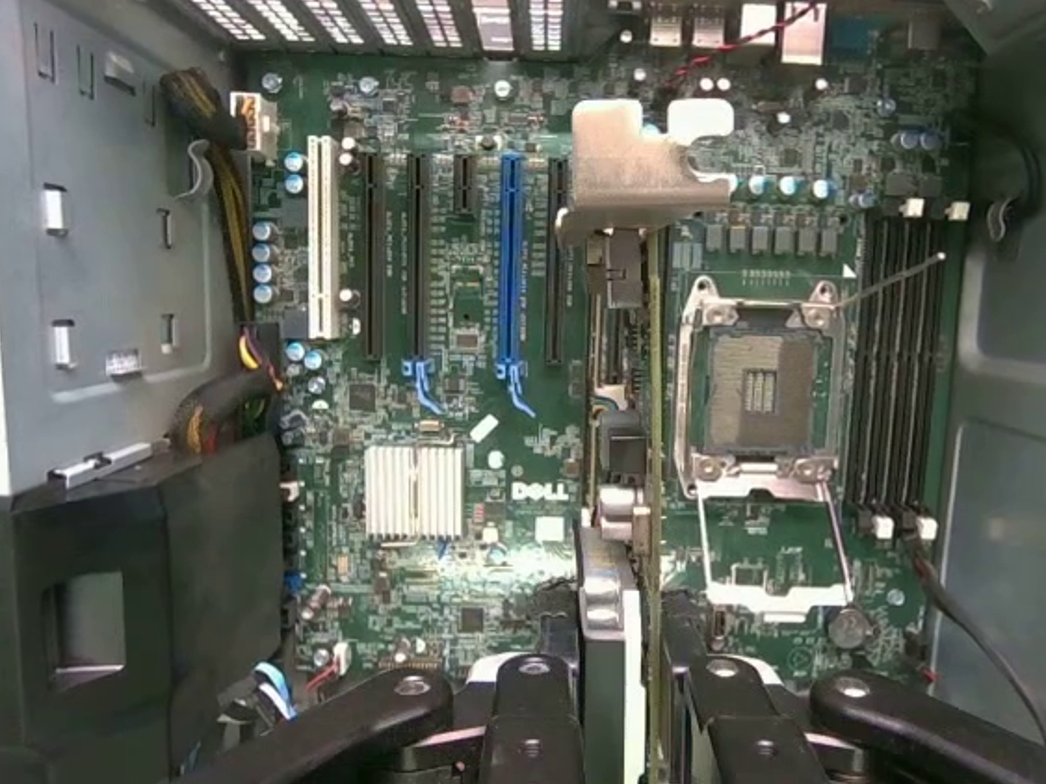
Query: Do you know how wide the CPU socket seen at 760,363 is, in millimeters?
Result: 77 millimeters or so.
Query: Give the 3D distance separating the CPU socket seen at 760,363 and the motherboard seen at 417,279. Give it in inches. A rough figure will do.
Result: Approximately 6 inches.
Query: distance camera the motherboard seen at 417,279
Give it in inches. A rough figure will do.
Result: The depth is 13 inches.
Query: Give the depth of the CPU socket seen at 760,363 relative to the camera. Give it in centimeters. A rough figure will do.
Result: Looks like 33 centimeters.
